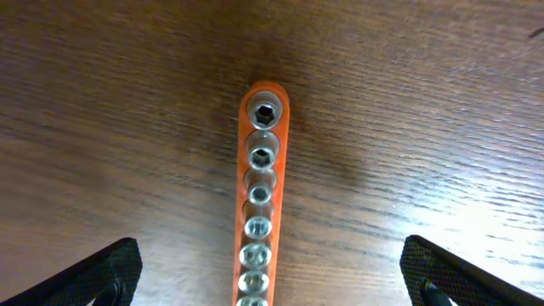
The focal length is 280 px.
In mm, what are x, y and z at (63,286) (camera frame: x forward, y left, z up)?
(62, 48, -30)

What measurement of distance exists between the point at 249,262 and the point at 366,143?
0.061 meters

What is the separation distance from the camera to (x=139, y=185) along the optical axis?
112 mm

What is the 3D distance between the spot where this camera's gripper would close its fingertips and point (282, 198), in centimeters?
2.4

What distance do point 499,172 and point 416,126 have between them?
41mm

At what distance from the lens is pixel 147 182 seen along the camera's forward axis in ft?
0.365

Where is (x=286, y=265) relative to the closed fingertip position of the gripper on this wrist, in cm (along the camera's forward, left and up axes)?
(3.0, -0.7, -1.7)

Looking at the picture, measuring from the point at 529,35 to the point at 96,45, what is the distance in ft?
0.468

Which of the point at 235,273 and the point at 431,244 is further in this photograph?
the point at 235,273

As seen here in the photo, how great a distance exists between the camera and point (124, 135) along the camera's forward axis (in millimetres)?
104

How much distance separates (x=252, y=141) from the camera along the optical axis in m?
0.085

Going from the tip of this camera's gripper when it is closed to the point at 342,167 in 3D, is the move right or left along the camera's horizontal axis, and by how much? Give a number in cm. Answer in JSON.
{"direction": "right", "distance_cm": 2.8}

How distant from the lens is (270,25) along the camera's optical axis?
89 millimetres

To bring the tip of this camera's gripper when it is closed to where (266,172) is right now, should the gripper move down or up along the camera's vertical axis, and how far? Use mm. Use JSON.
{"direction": "up", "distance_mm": 27}

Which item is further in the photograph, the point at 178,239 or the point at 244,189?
the point at 178,239

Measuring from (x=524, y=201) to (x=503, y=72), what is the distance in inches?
2.18

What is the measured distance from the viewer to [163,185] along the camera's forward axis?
11.2 centimetres

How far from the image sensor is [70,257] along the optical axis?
127mm

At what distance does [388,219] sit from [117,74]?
11.9cm

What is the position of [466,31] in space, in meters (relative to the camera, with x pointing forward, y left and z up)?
(0.089, -0.063, 0.040)

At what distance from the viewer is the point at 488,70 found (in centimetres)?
9.3

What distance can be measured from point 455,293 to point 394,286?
0.222ft

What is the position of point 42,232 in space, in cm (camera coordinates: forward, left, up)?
(12.2, 10.3, -3.5)

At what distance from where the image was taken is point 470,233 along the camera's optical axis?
117 mm
